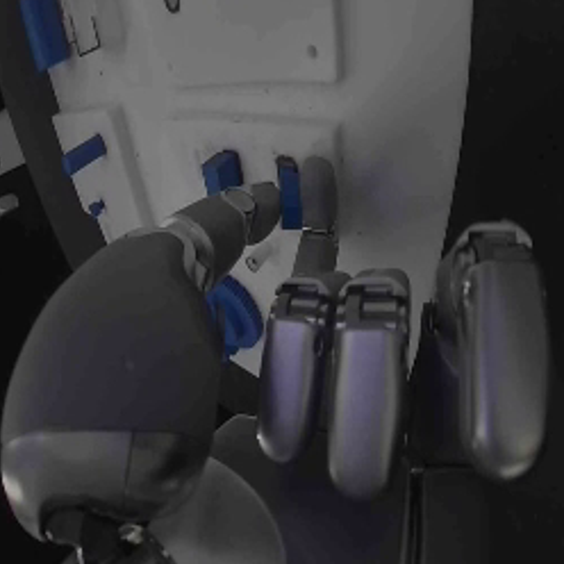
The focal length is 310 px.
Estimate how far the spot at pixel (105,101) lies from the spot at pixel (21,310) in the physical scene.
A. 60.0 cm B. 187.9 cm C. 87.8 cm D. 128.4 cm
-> B.
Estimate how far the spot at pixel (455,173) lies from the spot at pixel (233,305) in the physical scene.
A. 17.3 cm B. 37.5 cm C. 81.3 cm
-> A.
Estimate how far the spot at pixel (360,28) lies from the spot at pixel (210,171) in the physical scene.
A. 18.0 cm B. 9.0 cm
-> B.
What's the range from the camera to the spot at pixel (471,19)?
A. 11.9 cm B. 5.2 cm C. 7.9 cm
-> C.
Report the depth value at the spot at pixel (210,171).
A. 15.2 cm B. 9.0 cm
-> A.
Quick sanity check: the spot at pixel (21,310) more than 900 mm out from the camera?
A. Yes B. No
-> A.
